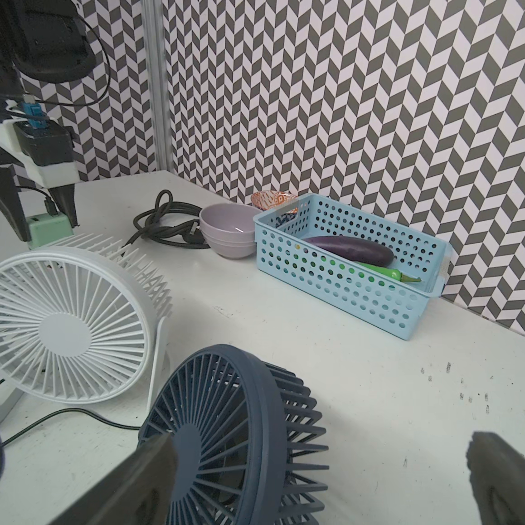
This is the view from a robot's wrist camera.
### Relative to my fingertips, how far to the side is the white fan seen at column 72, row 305?
A. left by 18.5 cm
B. right by 18.5 cm
A

### distance from camera to the white fan?
A. 6.2 cm
B. 3.1 cm
C. 23.9 cm
D. 12.1 cm
C

